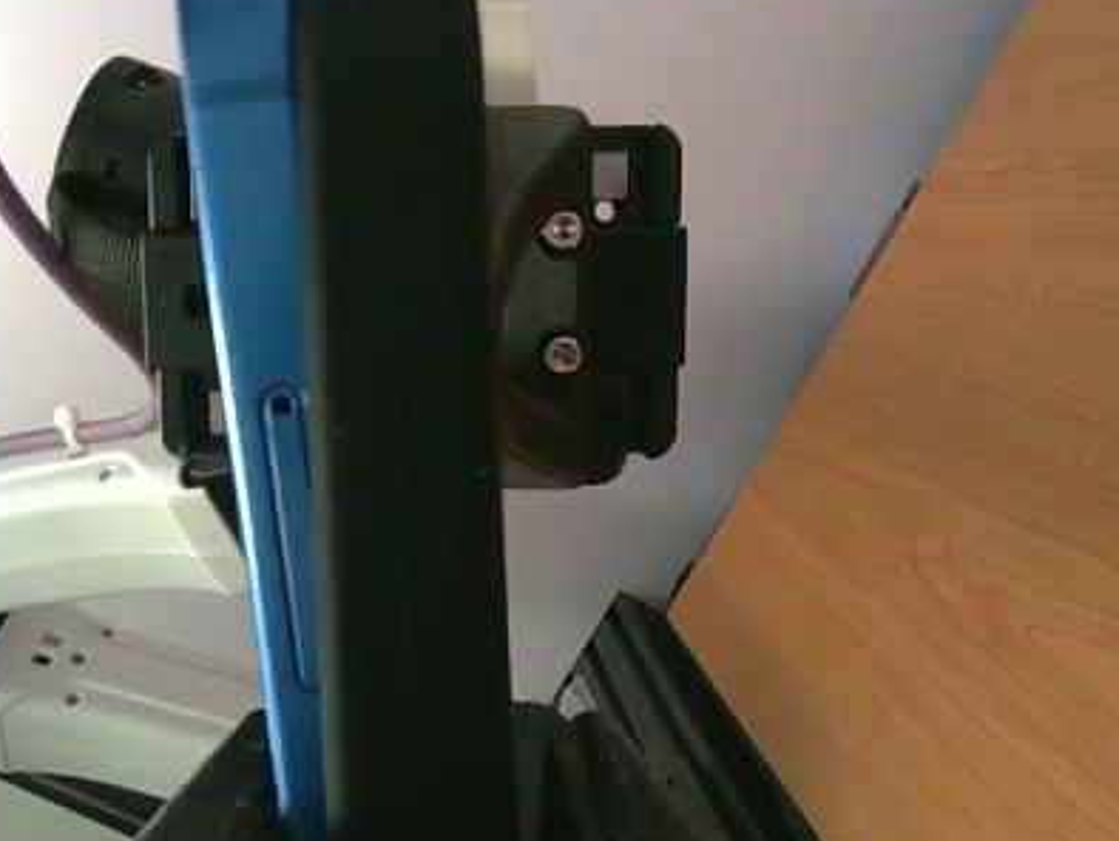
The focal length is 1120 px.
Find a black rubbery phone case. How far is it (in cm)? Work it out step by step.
Position in the image: (421, 794)
Edge pixels: (314, 496), (498, 489)
Apparent size = sqrt((498 - 314)^2 + (496 - 489)^2) = 184 px
Actual size ≈ 1.1 cm
Distance = focal length * actual size / apparent size = 1120 * 1.1 / 184 = 6.7 cm
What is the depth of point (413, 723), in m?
0.067
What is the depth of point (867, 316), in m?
0.646
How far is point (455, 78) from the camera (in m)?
0.068
